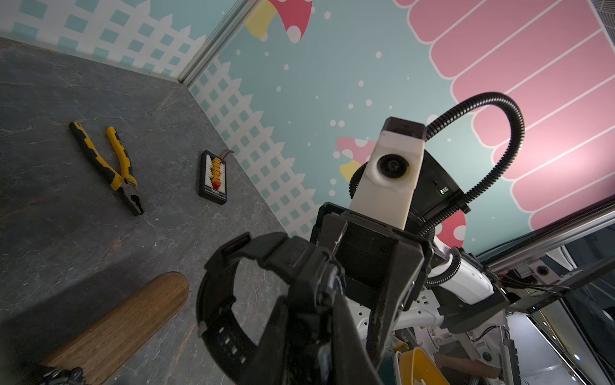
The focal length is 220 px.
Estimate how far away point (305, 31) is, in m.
0.641
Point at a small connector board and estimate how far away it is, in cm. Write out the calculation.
Pixel: (215, 176)
Edge pixels: (200, 177), (225, 177)
Apparent span = 225 - 200 = 25 px
Physical span ≈ 6.7 cm
Depth = focal length · physical span / apparent span = 220 · 6.7 / 25 = 59.0 cm
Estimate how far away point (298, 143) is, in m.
0.716
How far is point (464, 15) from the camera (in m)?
0.543
